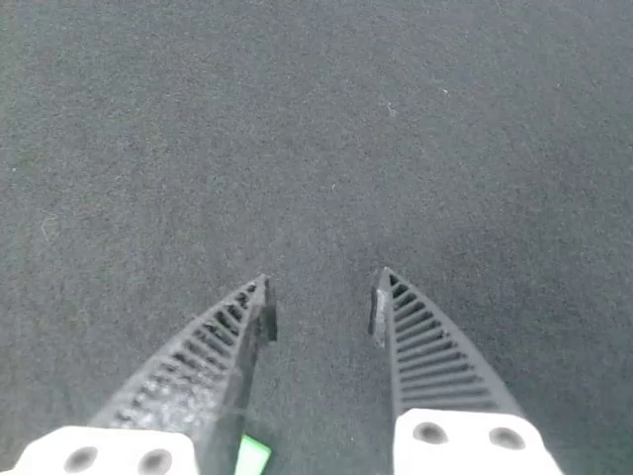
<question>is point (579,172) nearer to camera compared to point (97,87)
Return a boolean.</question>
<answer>true</answer>
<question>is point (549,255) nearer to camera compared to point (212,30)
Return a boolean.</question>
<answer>true</answer>
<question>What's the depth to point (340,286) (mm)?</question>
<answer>181 millimetres</answer>
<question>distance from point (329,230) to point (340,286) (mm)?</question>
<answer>25 millimetres</answer>
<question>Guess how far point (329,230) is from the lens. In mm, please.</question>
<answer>189 millimetres</answer>
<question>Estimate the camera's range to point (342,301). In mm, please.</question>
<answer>179 millimetres</answer>
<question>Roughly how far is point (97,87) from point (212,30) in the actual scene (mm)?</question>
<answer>65 millimetres</answer>
